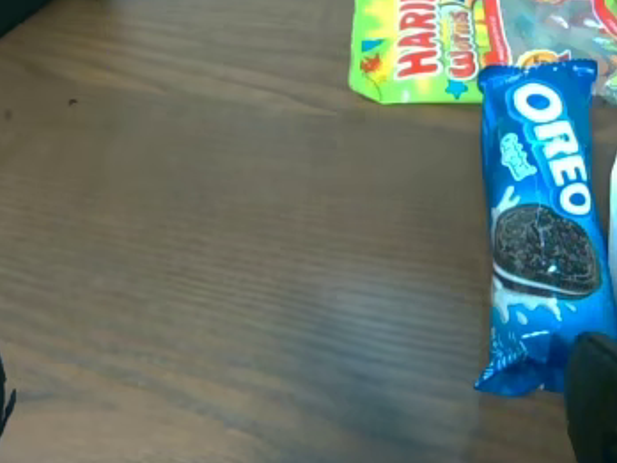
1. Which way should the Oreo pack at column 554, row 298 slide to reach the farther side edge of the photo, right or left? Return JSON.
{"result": "left"}
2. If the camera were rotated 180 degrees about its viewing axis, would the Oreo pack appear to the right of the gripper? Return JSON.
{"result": "no"}
